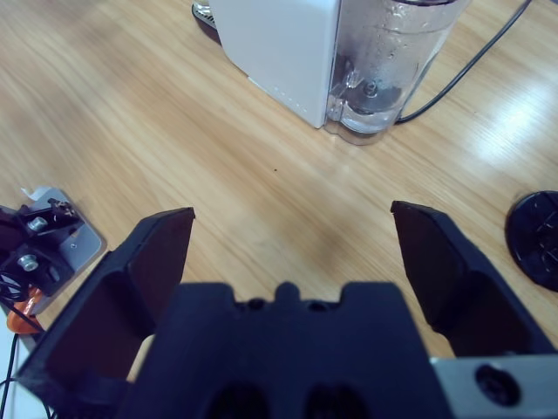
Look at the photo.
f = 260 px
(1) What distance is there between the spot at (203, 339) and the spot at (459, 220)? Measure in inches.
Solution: 12.3
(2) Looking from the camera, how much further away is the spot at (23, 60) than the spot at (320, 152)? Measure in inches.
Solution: 2.8
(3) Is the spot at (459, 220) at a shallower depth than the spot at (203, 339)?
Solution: nope
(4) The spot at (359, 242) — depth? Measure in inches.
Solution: 11.1
